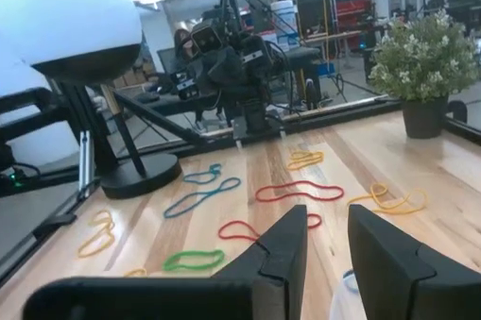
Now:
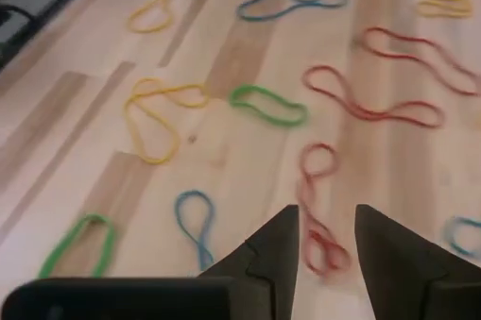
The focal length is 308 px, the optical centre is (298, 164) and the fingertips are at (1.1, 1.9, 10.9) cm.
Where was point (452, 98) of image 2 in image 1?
[324, 205]
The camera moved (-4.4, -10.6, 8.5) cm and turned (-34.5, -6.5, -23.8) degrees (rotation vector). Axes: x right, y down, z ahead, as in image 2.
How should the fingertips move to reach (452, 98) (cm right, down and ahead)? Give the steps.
Match in image 1: (324, 205)
Lens distortion: small
With the camera's turn undone = (324, 205) rotated by (34.5, 6.5, 23.8) degrees = (385, 29)
Shift in y = 29 - 98 = -69 px
Pixels from centre = 29 - 164 = -135 px
Depth = (focal length * move down - pixels from centre * move ahead) / shift = (308 * (-10.6) - (-135) * 8.5) / (-69) = (-3264.8 - (-1147.5)) / (-69) = -2117.3 / (-69) = 30.7 cm
Right of the camera = (x - centre x) * depth / focal length = (452 - 298) * 30.7 / 308 = 15.4 cm
Down from the camera = (y - centre y) * depth / focal length = (98 - 164) * 30.7 / 308 = -6.6 cm
From the fingertips = (right, down, depth) - fingertips = (15.4, -6.6, 30.7) - (1.1, 1.9, 10.9) = (14.3, -8.5, 19.8) cm
If I closed now, would that point be between the fingertips? no
